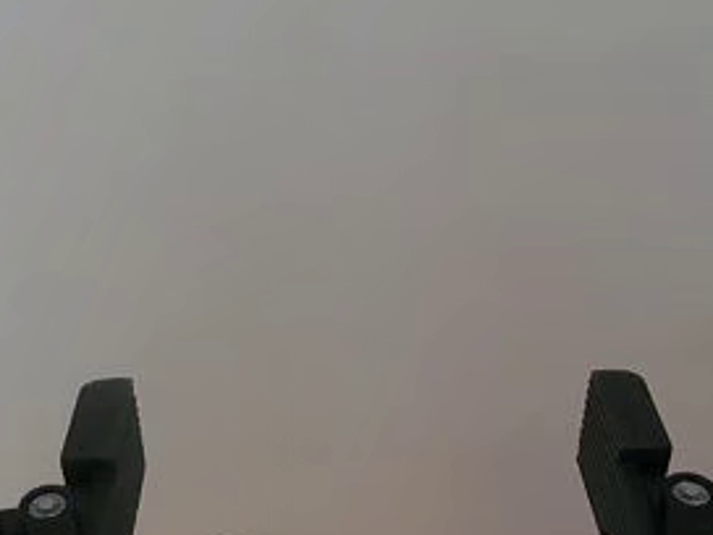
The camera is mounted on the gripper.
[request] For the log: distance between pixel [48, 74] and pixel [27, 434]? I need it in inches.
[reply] 6.0
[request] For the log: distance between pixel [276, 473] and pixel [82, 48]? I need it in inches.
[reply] 8.0
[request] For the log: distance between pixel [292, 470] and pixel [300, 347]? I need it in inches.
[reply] 2.3
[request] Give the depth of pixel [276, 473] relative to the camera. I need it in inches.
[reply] 18.6
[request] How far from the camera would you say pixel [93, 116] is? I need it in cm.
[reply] 42.4
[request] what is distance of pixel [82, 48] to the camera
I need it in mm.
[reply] 417
